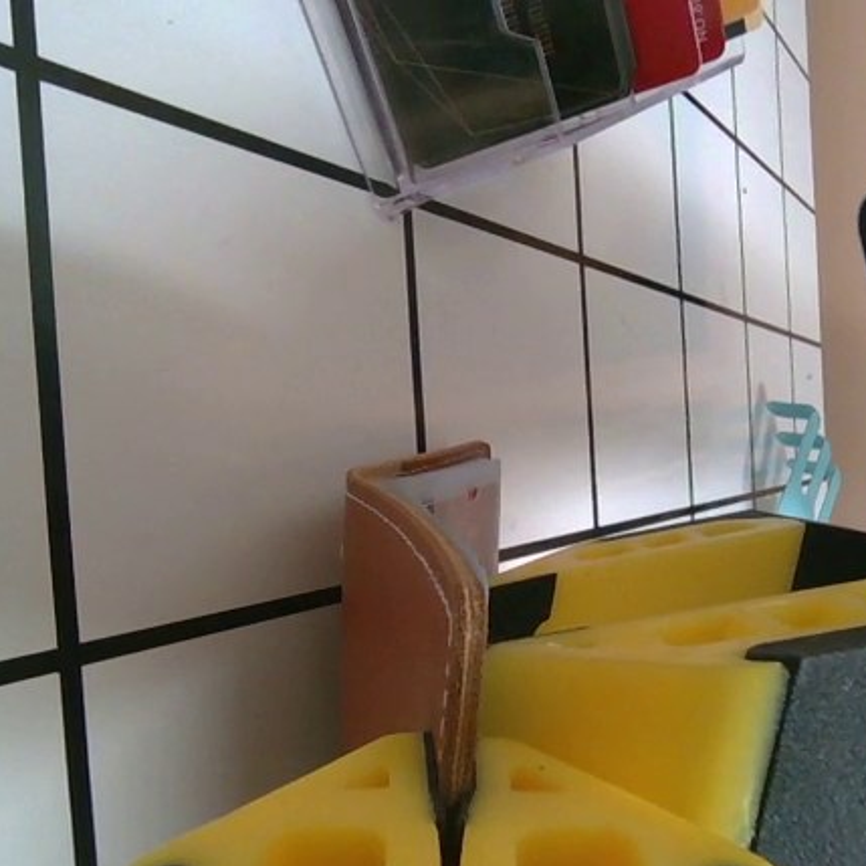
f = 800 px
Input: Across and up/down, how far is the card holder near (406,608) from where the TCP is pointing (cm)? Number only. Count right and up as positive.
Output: [-0.6, 0.5]
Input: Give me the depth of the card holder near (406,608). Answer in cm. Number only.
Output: 11.6
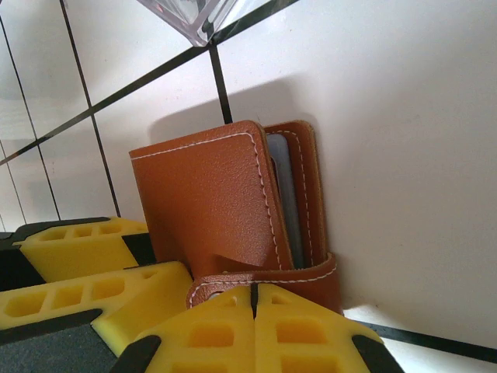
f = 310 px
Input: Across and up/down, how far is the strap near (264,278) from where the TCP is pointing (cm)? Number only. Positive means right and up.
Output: [0.3, 1.0]
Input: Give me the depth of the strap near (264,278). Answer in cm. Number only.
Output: 8.9
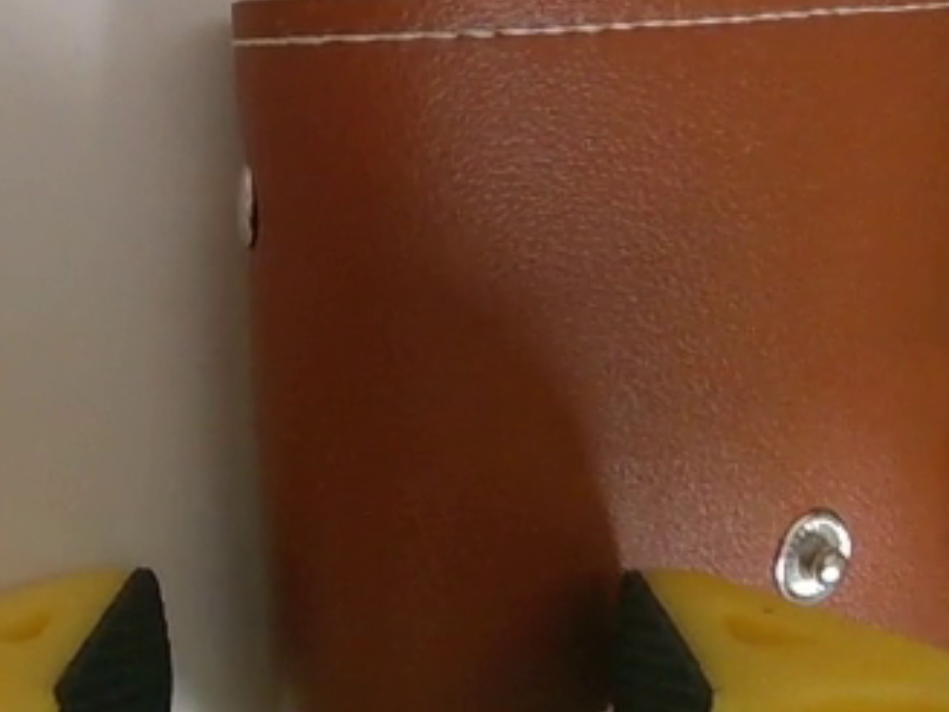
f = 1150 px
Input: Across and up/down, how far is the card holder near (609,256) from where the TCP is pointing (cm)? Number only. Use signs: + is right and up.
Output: [1.7, 2.9]
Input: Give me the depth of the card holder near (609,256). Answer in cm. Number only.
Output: 8.9
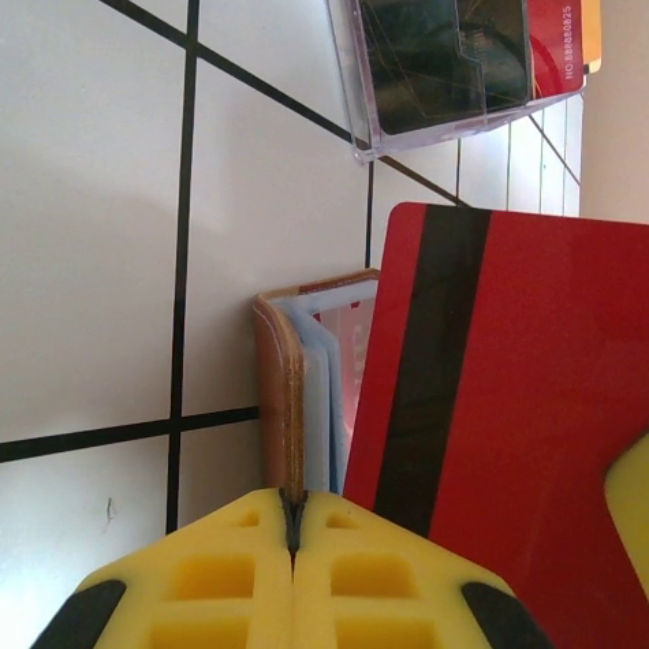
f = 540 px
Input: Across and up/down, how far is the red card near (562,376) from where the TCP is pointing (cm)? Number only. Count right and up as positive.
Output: [4.1, 2.8]
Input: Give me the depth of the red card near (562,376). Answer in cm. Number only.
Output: 8.3
